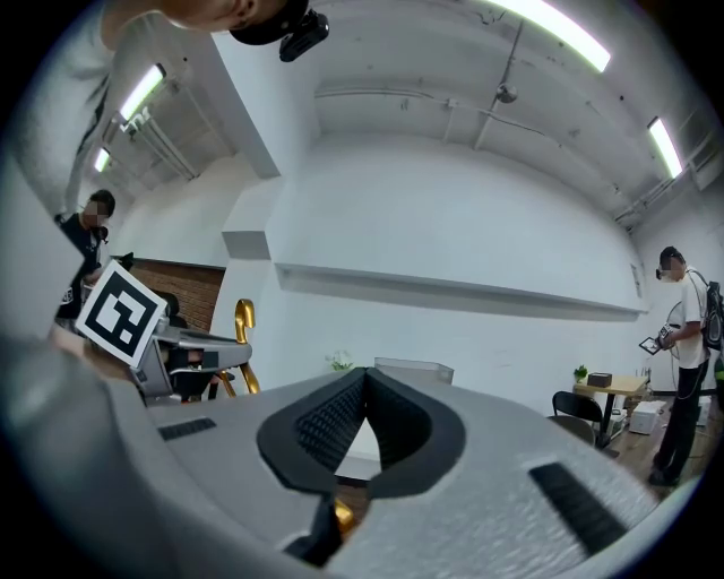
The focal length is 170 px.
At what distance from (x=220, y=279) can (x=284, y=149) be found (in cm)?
124.9

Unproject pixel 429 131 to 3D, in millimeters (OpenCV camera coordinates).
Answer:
(738, -1707, 1449)

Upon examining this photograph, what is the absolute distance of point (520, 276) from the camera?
37.83 inches

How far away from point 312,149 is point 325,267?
143.9cm

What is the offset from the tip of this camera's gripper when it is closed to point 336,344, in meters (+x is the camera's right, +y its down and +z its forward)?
(-0.165, 0.333, 0.954)

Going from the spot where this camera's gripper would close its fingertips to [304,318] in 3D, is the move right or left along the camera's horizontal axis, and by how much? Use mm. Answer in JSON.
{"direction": "left", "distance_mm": 392}

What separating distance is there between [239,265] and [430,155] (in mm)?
1962

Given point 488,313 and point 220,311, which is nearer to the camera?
point 220,311

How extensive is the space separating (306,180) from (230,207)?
865 mm

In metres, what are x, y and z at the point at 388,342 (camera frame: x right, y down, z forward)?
(0.162, 0.366, 1.048)

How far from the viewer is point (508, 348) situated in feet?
3.185

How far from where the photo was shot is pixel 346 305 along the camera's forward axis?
1.138 meters

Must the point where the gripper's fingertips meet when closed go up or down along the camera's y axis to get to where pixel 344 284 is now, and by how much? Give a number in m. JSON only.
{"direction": "up", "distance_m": 0.055}

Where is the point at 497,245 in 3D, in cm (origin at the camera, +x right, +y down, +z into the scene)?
(97.9, -28.3, 104.3)

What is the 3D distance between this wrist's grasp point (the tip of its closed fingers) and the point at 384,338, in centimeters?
100.6

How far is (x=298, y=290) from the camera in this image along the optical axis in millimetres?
1192

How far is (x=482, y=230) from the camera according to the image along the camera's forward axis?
108.9 centimetres

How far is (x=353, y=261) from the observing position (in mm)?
1055

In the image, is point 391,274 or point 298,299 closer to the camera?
point 391,274

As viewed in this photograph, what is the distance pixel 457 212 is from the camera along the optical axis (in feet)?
3.766

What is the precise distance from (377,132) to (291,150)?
103.8cm

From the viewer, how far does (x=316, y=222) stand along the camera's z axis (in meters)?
1.172

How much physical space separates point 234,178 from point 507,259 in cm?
285.9

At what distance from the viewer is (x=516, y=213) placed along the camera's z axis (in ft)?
3.726
